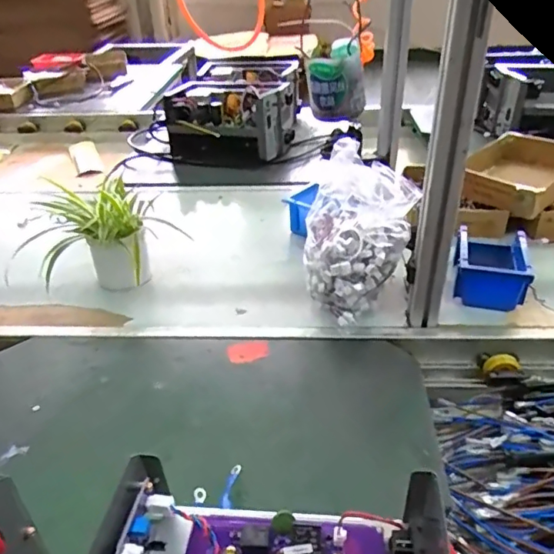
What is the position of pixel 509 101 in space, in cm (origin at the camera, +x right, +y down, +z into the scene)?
(58.7, -44.1, 131.8)

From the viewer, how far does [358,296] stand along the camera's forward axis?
75.8cm

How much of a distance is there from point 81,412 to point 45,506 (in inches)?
4.73

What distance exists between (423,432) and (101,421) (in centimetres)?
38.4

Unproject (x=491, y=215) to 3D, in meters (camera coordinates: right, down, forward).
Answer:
(0.387, -0.110, 0.944)

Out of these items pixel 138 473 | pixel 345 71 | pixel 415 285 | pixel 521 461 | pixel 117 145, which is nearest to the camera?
pixel 138 473

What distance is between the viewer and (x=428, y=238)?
0.686 meters

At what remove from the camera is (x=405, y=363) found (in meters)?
0.692

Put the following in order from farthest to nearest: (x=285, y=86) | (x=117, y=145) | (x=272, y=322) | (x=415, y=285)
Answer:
(x=117, y=145) → (x=285, y=86) → (x=272, y=322) → (x=415, y=285)

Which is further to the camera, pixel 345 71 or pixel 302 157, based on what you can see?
pixel 302 157

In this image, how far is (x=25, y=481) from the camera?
0.592 m

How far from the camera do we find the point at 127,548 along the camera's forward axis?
0.313m

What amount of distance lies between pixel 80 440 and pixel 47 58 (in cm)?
175.8

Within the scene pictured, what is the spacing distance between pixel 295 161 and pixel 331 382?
0.732 metres

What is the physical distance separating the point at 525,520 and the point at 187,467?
0.372m

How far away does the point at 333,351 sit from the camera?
0.736 metres

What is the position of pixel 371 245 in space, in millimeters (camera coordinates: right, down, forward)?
(133, -44, 739)

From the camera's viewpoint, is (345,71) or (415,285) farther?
(415,285)

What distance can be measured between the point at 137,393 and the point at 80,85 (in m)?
1.842

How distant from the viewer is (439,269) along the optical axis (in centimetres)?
71.7

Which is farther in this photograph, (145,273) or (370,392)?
(145,273)

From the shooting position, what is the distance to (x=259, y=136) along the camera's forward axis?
124.8 centimetres

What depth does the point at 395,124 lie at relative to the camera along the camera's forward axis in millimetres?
1058
